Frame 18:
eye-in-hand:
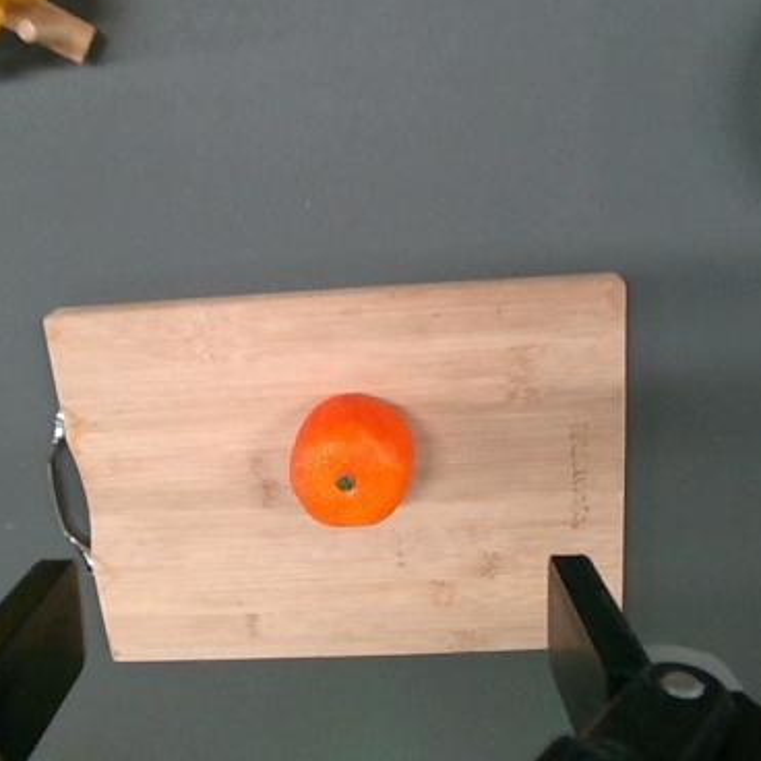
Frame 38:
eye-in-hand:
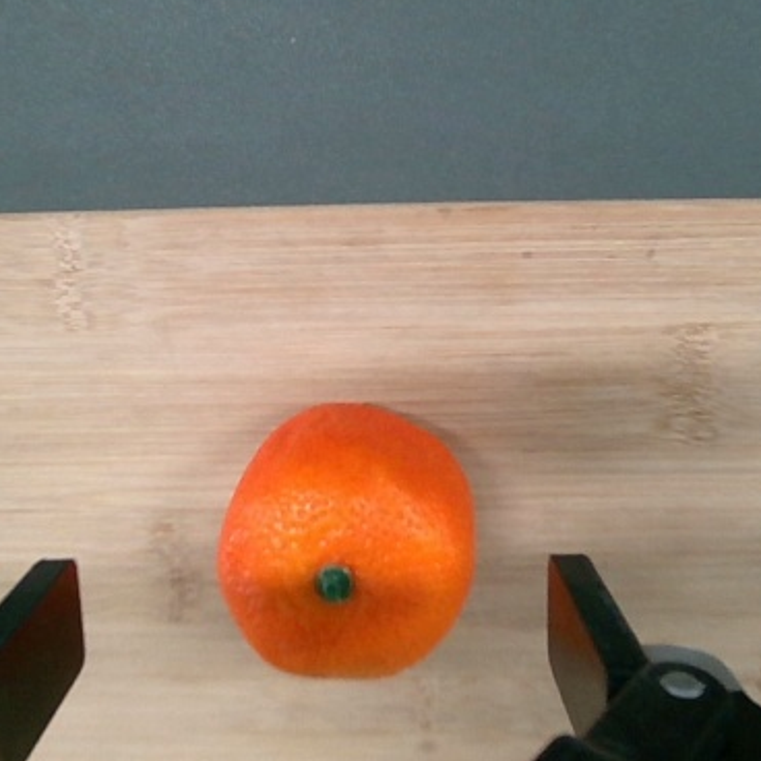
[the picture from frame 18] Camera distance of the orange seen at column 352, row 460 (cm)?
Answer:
roughly 41.7cm
